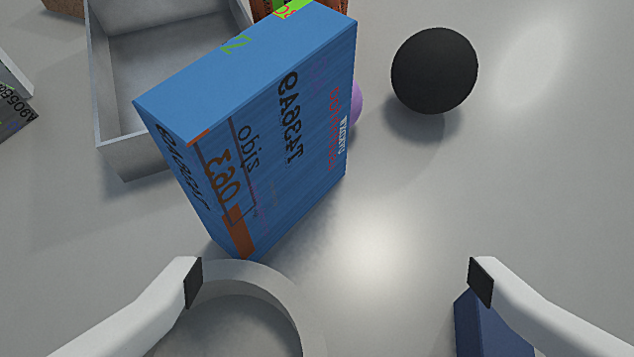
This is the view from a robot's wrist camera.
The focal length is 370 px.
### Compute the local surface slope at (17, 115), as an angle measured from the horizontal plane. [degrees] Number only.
90

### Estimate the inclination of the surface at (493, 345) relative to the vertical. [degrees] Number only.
90

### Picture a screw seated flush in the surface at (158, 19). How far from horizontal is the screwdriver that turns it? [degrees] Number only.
1

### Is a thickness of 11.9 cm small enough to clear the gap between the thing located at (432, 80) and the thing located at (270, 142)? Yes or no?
No

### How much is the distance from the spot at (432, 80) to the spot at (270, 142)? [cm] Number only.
12.8

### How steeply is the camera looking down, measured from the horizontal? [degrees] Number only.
56

